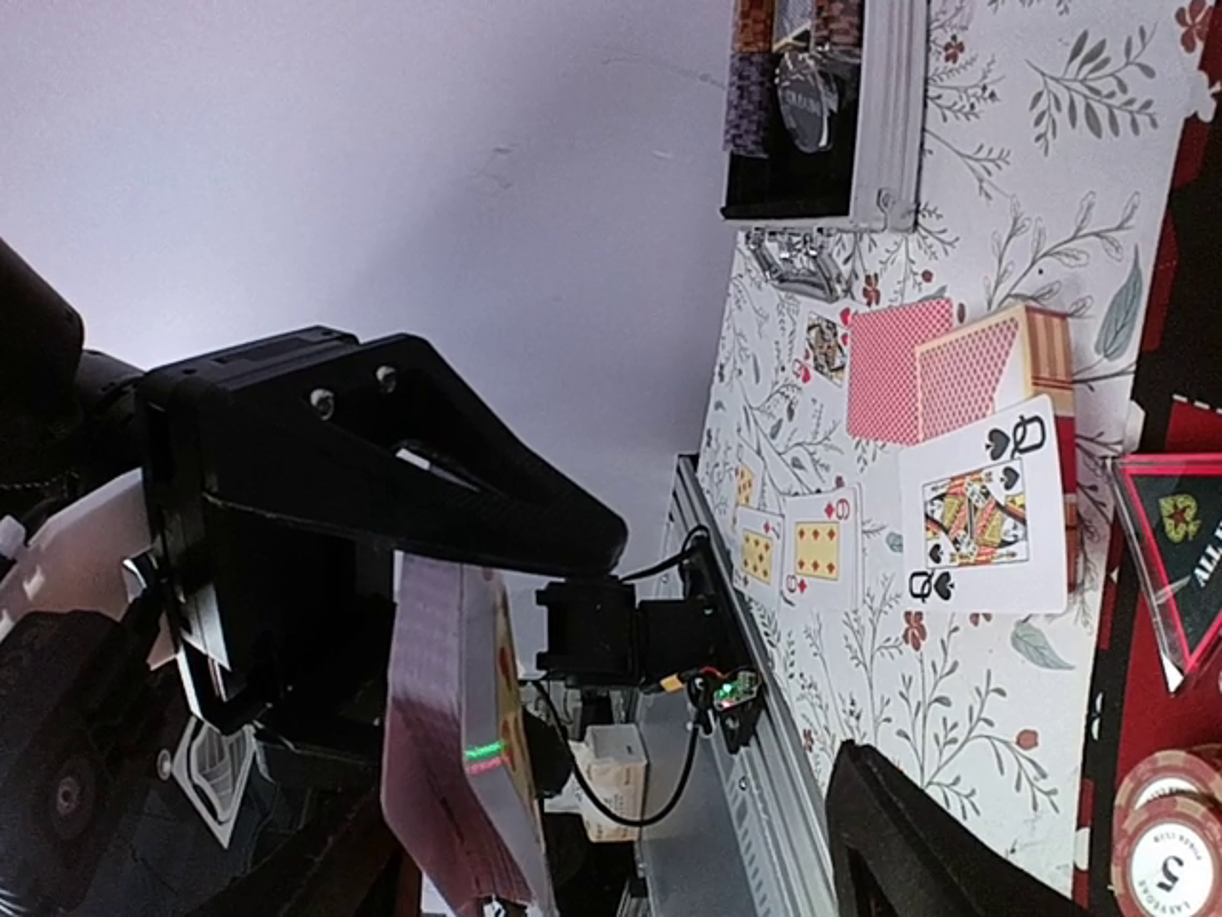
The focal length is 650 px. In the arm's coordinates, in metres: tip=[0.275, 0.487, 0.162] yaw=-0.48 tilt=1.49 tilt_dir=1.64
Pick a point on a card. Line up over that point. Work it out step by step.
Card: pixel (982, 497)
Where the gripper would land: (623, 789)
Error right in the image ≈ -0.042 m (as if seen from straight overhead; perspective puts the point's pixel right of the landing spot)
Error up in the image ≈ 0.083 m
Image right, in the arm's axes = (cos(yaw), sin(yaw)) = (cos(-0.48), sin(-0.48)) = (0.887, -0.462)
Image up, in the arm's axes = (-sin(yaw), cos(yaw)) = (0.462, 0.887)
Move = error right × image right + error up × image up = -0.042 × (0.887, -0.462) + 0.083 × (0.462, 0.887) = (0.001, 0.093) m
New position = tip + move = (0.275, 0.487) + (0.001, 0.093) = (0.276, 0.580) m
Length of the move = √(0.001² + 0.093²) = 0.093 m
Lined up before moving (within 0.02 m)? 0.093 ≥ 0.02, so no
